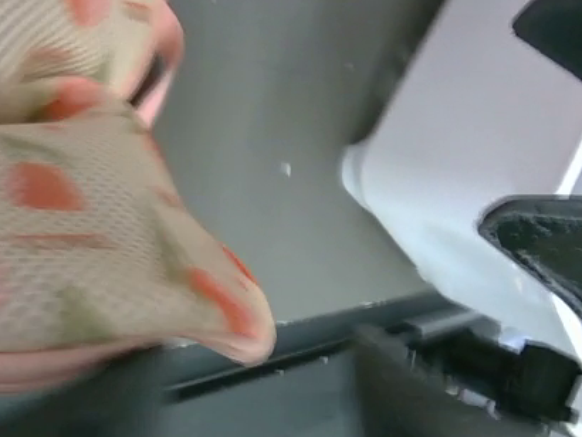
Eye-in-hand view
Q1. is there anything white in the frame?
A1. Yes, there's a large white object on the right side.

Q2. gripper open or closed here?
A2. Looks open

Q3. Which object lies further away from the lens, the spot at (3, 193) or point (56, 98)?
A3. point (56, 98)

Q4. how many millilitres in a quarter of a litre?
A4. A quarter of a litre is 250 millilitres.

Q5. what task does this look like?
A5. Probably handling a patterned cloth

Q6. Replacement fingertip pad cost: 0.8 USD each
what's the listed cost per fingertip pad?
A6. 0.8 USD each

